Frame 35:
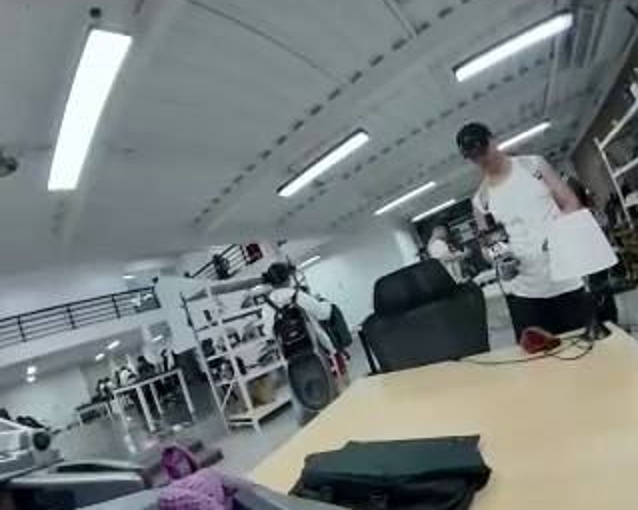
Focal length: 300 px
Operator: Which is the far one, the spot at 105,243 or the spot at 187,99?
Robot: the spot at 105,243
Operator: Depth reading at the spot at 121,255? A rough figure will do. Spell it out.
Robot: three hundred eleven centimetres
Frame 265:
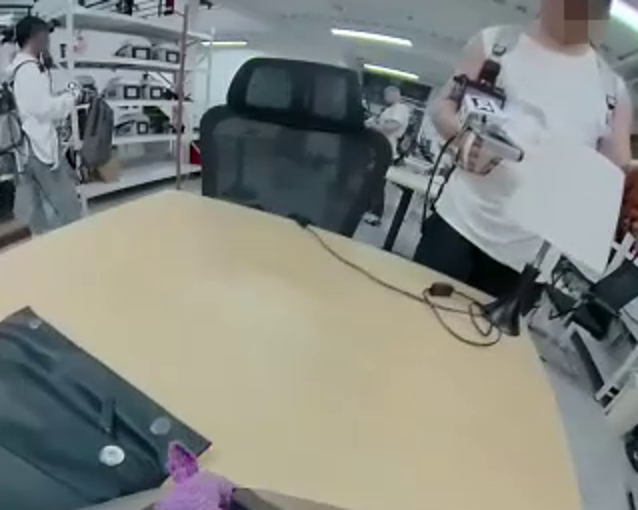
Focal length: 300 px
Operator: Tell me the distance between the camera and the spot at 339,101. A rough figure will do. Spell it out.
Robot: seventy-eight centimetres
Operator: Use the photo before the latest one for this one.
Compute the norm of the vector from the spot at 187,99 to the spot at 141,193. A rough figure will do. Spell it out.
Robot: one hundred twenty-two centimetres
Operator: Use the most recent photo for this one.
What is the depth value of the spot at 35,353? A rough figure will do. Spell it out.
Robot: twenty-one centimetres
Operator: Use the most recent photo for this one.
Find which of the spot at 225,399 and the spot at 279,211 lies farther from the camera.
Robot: the spot at 279,211
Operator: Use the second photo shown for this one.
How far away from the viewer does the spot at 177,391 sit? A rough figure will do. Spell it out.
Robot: twenty-six centimetres
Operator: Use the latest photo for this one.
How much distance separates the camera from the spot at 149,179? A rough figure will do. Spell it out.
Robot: three hundred sixteen centimetres
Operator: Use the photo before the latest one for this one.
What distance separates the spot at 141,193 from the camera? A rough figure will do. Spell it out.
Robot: two hundred eighty-four centimetres
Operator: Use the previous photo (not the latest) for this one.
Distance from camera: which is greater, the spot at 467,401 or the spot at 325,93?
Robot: the spot at 325,93
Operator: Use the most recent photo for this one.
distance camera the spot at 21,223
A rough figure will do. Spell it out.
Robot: one hundred seventy-nine centimetres
